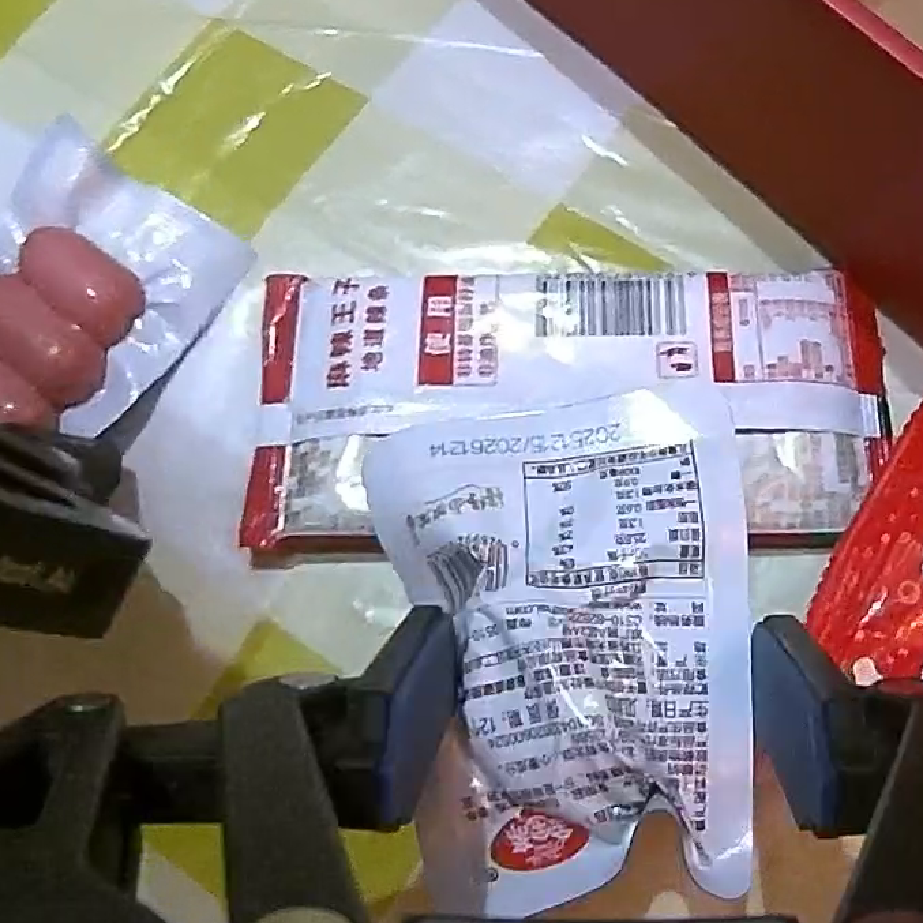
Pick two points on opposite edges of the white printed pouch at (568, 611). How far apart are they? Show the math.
Real size ≈ 7.2 cm
Edges: (545, 411), (600, 888)
Apparent size = √((600 − 545)² + (888 − 411)²) = 480 px
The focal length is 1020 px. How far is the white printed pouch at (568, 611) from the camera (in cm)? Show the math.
Depth = focal length × real size / apparent size = 1020 × 7.2 / 480 = 15.3 cm
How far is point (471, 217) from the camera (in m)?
0.223
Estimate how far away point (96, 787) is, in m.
0.069
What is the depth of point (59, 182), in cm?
21.9
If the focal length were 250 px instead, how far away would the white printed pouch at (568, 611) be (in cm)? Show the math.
Depth = focal length × real size / apparent size = 250 × 7.2 / 480 = 3.8 cm
